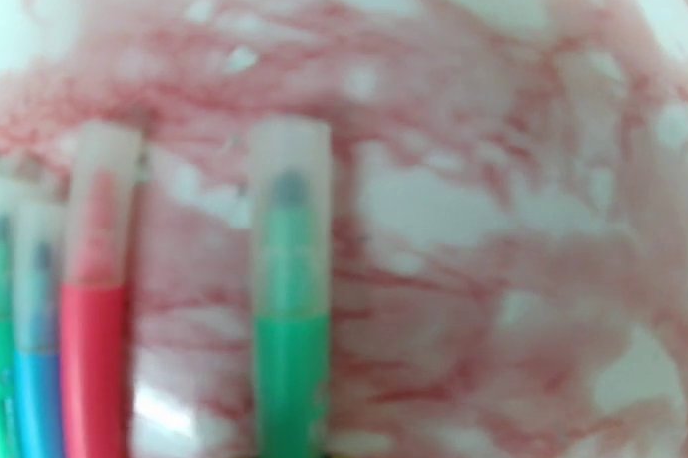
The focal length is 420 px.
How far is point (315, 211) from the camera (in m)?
0.077
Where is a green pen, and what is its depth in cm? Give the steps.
Position in the image: (291, 155)
Opposite edges: (254, 355), (328, 355)
Apparent size = 328 − 254 = 74 px
True size ≈ 1.4 cm
Distance from the camera = focal length × true size / apparent size = 420 × 1.4 / 74 = 7.9 cm
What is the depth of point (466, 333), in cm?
9.5
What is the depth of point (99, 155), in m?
0.089
